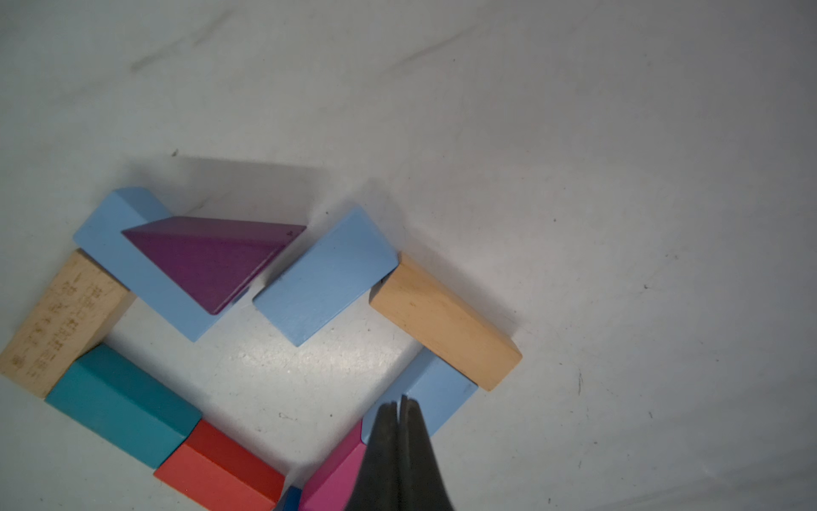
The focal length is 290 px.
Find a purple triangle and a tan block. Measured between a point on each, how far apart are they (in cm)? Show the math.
Purple triangle: at (208, 259), depth ≈ 10.3 cm
Tan block: at (446, 322), depth ≈ 13.0 cm
Gap in the image plane ≈ 9.4 cm
Depth gap = 13.0 - 10.3 = 2.7 cm
Distance = sqrt(gap in the image plane^2 + depth gap^2) = sqrt(9.4^2 + 2.7^2) = 9.8 cm
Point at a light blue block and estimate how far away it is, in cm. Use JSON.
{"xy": [442, 388], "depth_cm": 14.1}
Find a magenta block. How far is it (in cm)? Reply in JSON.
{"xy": [336, 469], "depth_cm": 15.2}
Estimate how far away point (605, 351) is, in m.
0.157
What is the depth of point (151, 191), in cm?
12.4
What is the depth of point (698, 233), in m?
0.141
